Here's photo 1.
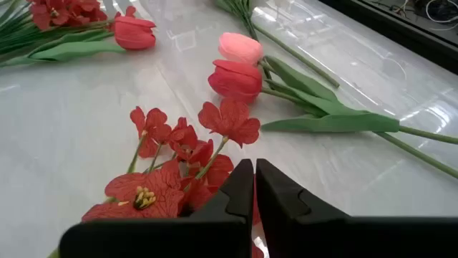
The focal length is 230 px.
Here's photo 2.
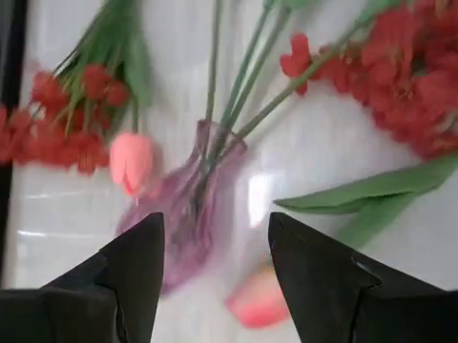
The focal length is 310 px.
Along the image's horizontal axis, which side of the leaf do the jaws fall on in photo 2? left
